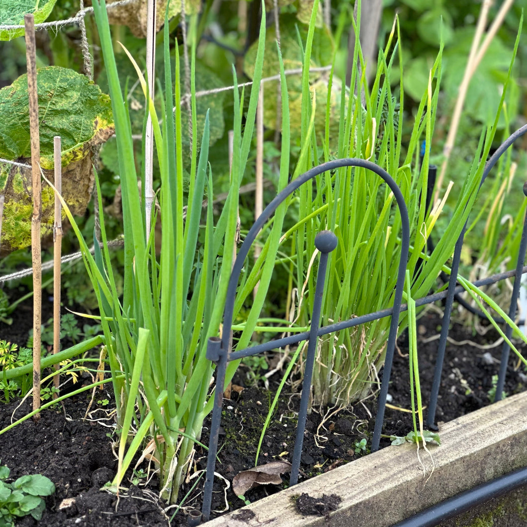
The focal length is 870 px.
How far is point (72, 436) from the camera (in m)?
0.88
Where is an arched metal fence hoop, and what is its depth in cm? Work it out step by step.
Location: (325, 247)
Edges: (207, 518), (370, 163)
Apparent span = sqrt((370 - 207)^2 + (518 - 163)^2) = 391 px
Real span ≈ 34.9 cm
Distance = focal length * real span / apparent span = 870 * 34.9 / 391 = 77.7 cm
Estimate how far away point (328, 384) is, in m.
0.98
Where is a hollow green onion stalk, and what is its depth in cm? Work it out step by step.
Location: (372, 218)
Edges: (337, 404), (397, 21)
Apparent span = sqrt((397 - 337)^2 + (404 - 21)^2) = 388 px
Real span ≈ 40.5 cm
Distance = focal length * real span / apparent span = 870 * 40.5 / 388 = 90.8 cm
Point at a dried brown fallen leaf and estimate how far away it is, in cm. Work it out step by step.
Location: (260, 476)
Edges: (232, 486), (290, 465)
Apparent span = sqrt((290 - 232)^2 + (486 - 465)^2) = 62 px
Real span ≈ 6.2 cm
Distance = focal length * real span / apparent span = 870 * 6.2 / 62 = 87.0 cm
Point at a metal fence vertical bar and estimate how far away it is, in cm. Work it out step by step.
Location: (325, 249)
Edges: (293, 483), (327, 230)
Apparent span = sqrt((327 - 293)^2 + (483 - 230)^2) = 255 px
Real span ≈ 24.1 cm
Distance = focal length * real span / apparent span = 870 * 24.1 / 255 = 82.2 cm
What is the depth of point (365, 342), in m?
0.95
